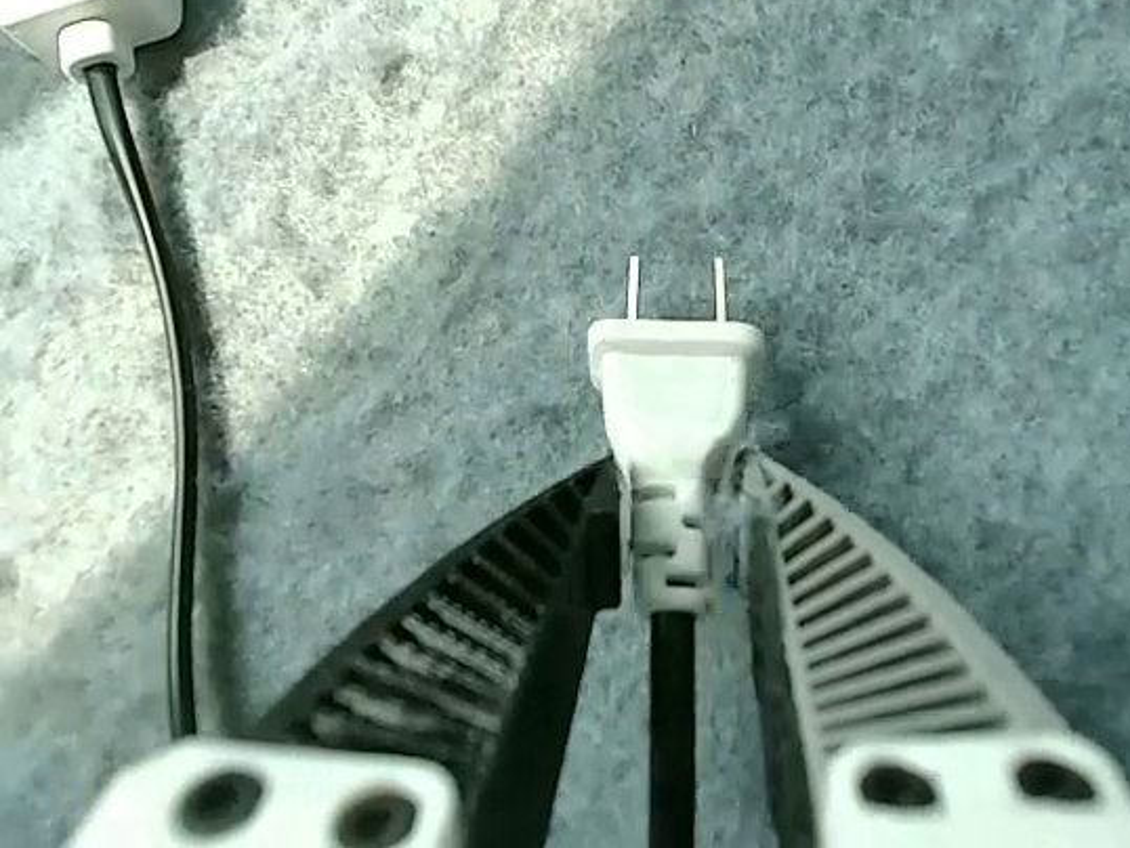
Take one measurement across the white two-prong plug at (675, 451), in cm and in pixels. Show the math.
Actual size ≈ 3.9 cm
Edge pixels: (675, 322), (675, 611)
Size in the image = 611 − 322 = 289 px
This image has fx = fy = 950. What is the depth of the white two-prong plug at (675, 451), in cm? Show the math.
Distance = focal length × actual size / size in the image = 950 × 3.9 / 289 = 12.8 cm
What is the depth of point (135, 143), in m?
0.18
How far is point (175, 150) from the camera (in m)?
0.18
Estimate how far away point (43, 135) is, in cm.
18.2
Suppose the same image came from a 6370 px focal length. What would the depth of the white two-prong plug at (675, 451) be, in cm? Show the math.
Distance = focal length × actual size / size in the image = 6370 × 3.9 / 289 = 86.0 cm
